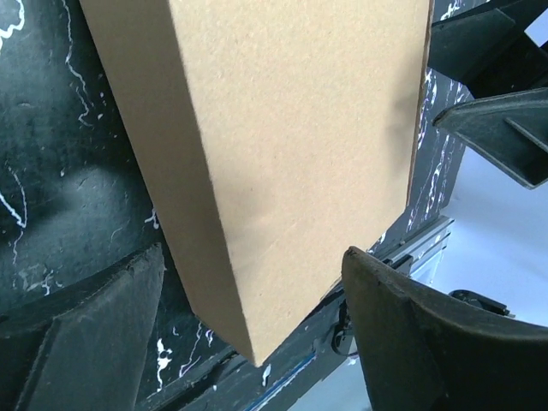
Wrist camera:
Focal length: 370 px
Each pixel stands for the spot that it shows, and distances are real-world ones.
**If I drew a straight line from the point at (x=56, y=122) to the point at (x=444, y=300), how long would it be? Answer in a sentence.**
A string stretched from the point at (x=56, y=122) to the point at (x=444, y=300) would measure 0.152 metres.

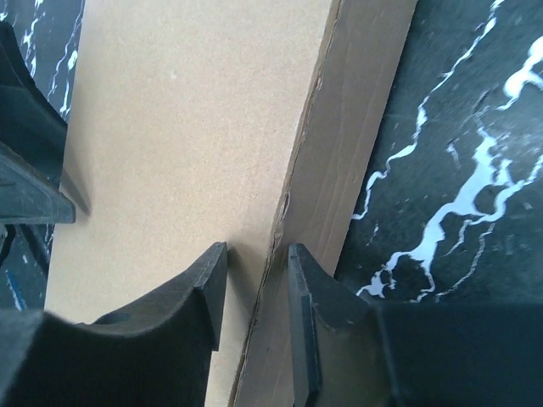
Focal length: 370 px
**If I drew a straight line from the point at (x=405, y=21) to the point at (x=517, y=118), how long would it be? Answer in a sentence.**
A string stretched from the point at (x=405, y=21) to the point at (x=517, y=118) would measure 0.065 metres.

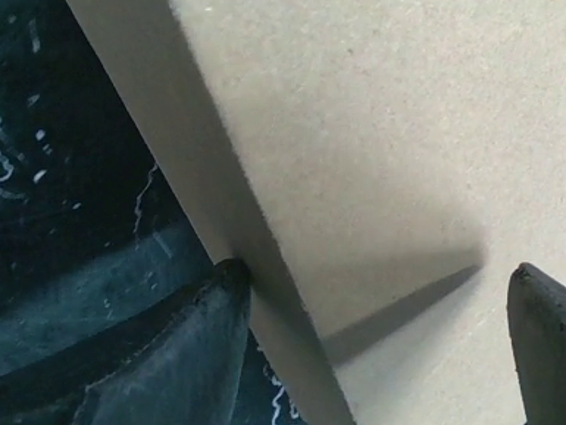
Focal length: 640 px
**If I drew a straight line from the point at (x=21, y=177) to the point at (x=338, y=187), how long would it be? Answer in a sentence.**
A string stretched from the point at (x=21, y=177) to the point at (x=338, y=187) would measure 0.071 metres.

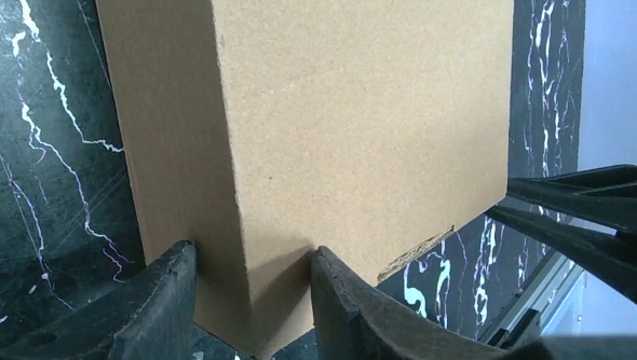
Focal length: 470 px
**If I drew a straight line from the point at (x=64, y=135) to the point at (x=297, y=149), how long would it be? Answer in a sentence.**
A string stretched from the point at (x=64, y=135) to the point at (x=297, y=149) would measure 0.075 metres.

